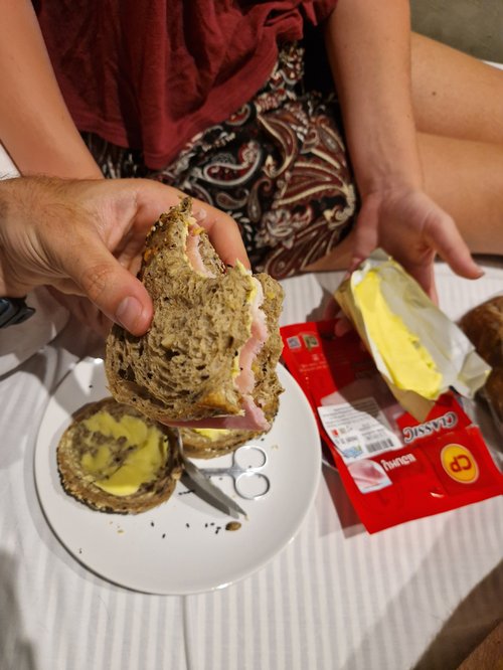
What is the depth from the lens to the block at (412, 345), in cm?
39.8
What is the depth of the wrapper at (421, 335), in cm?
39.8
